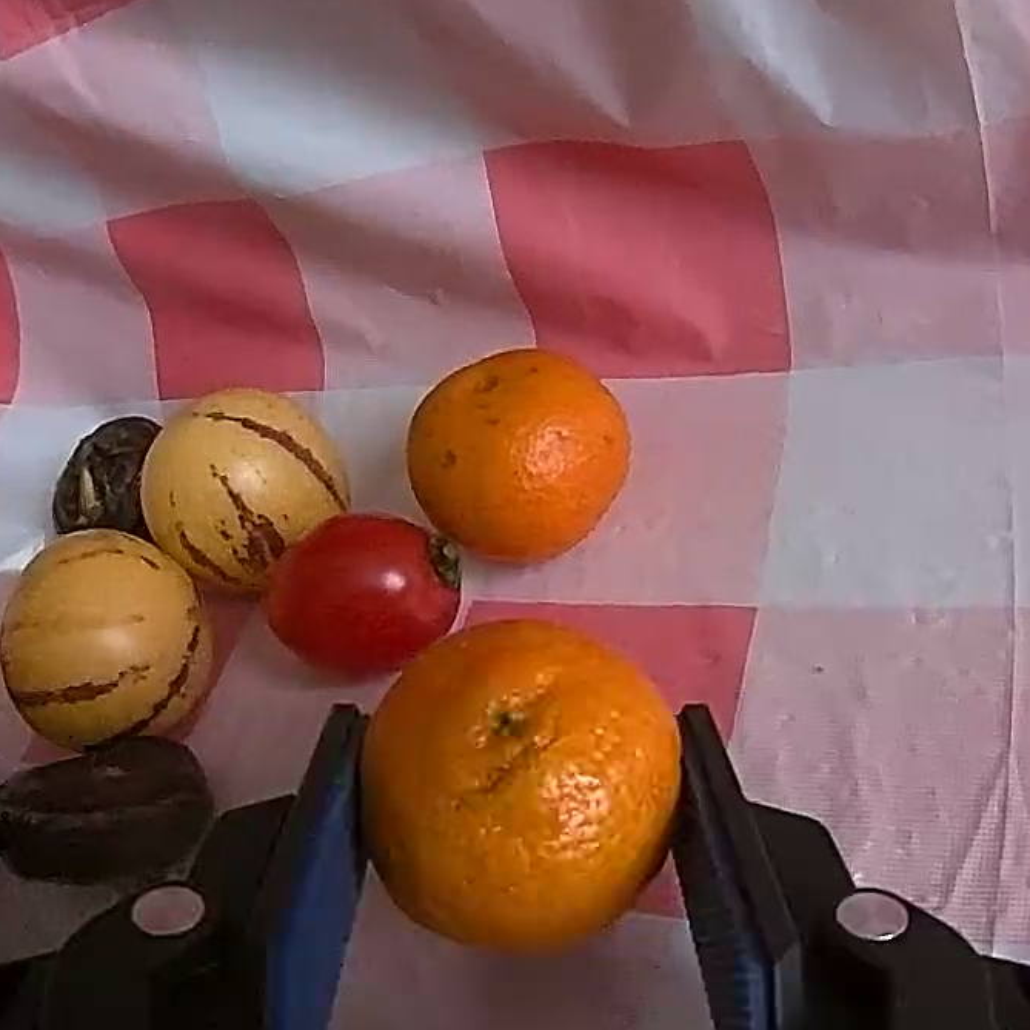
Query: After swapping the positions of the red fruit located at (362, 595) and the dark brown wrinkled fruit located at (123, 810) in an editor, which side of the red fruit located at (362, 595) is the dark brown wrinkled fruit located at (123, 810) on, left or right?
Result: right
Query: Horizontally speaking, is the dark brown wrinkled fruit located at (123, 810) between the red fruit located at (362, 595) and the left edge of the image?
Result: yes
